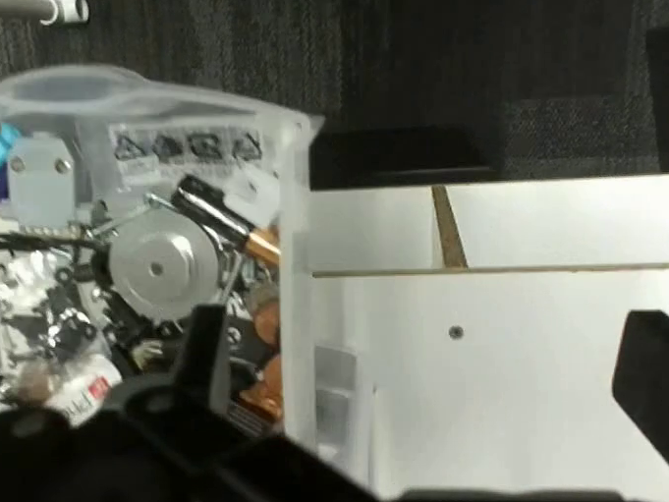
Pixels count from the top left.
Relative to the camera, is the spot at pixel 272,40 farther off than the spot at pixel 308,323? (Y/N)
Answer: Y
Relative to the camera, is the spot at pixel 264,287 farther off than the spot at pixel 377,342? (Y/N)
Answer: N
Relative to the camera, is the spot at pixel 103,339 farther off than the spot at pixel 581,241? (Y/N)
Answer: N
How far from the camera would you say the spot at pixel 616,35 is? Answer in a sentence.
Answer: The spot at pixel 616,35 sits about 1090 mm away.
